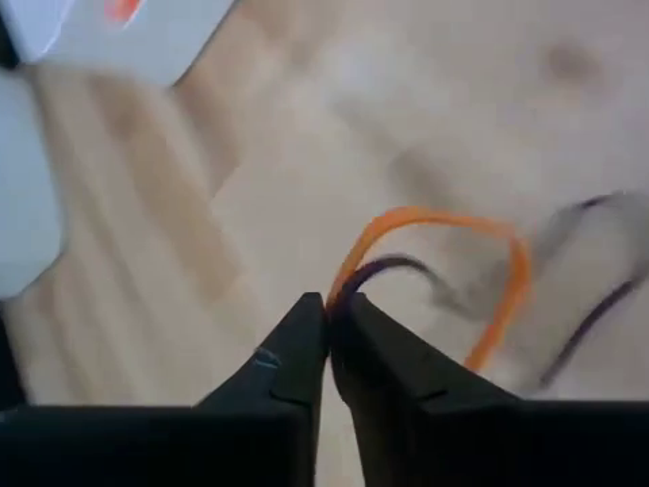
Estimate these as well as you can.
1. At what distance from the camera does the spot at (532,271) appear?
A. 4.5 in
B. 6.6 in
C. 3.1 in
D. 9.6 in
B
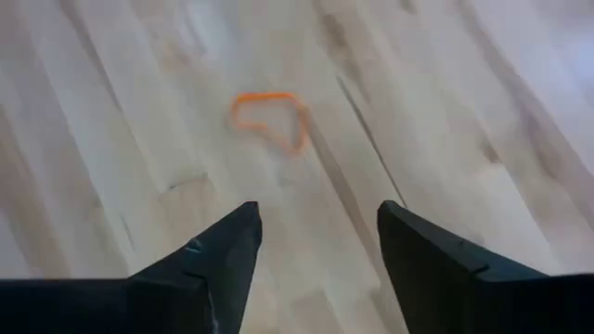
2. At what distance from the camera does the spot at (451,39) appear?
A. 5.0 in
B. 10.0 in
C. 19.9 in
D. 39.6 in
B
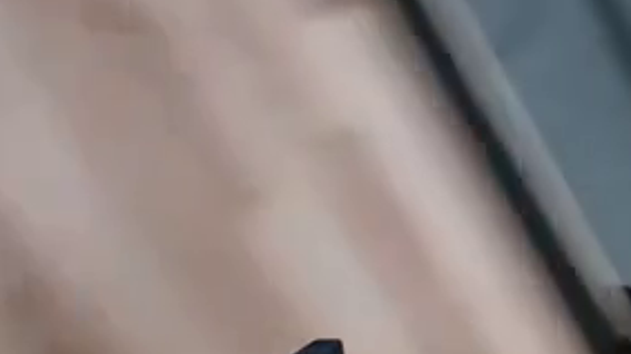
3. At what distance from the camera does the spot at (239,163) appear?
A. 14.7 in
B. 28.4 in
A
